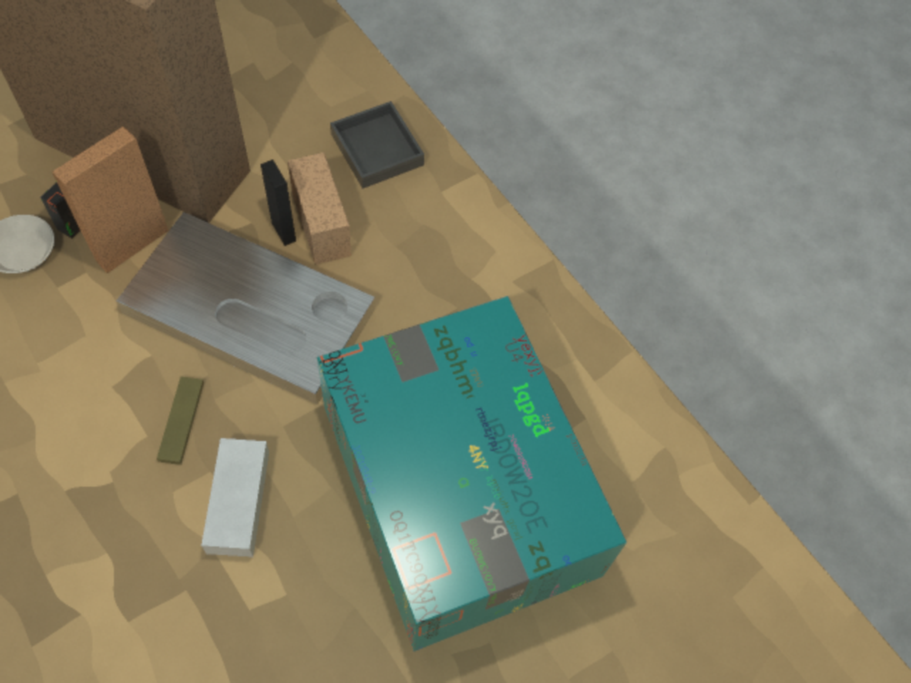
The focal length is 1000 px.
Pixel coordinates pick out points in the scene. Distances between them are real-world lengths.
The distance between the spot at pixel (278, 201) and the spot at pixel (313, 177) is 4.8cm.
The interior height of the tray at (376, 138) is 1.3cm.
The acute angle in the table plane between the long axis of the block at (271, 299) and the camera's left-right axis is 26 degrees.
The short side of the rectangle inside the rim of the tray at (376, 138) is 5.5cm.
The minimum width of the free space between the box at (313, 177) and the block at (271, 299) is 1.4cm.
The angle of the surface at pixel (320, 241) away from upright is 0 degrees.
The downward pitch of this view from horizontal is 62 degrees.
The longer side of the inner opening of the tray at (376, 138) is 6.2cm.
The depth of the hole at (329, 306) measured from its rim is 1.0cm.
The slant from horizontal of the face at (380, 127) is 0 degrees.
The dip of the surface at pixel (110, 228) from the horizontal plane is 90 degrees.
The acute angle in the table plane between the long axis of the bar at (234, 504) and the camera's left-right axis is 87 degrees.
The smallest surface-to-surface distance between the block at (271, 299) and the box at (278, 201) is 1.9cm.
